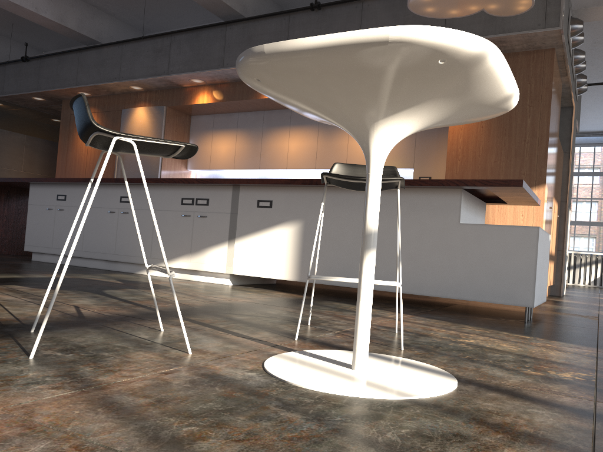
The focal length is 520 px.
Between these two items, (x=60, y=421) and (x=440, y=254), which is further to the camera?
(x=440, y=254)

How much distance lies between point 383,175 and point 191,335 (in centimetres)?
118

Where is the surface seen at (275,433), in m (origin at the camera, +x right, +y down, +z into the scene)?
(-0.10, 0.40, 1.07)

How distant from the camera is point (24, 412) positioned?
1.08 meters

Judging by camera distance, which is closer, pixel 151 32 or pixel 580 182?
pixel 151 32

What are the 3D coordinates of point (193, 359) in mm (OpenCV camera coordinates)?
(-421, 395, 1687)

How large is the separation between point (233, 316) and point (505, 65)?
1871mm

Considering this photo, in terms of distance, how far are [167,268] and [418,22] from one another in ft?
16.3

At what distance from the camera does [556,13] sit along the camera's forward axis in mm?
5084

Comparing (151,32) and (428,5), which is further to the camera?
(151,32)

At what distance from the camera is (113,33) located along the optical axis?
8.64m

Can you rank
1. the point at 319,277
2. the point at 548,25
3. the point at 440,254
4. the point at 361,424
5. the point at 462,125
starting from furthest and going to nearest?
the point at 462,125, the point at 548,25, the point at 440,254, the point at 319,277, the point at 361,424

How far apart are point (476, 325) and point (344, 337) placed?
47.3 inches

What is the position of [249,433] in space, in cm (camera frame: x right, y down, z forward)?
(-15, 40, 106)

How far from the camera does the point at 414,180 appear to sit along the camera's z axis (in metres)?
3.84

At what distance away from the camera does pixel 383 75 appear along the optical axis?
141 cm

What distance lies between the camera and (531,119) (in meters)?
5.59

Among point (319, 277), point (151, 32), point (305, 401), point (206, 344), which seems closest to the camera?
point (305, 401)

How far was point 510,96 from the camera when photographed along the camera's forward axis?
1.63m

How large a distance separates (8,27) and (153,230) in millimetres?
6906

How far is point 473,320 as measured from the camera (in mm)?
3444

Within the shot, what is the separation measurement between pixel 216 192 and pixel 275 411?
151 inches

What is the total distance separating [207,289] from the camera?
13.6ft
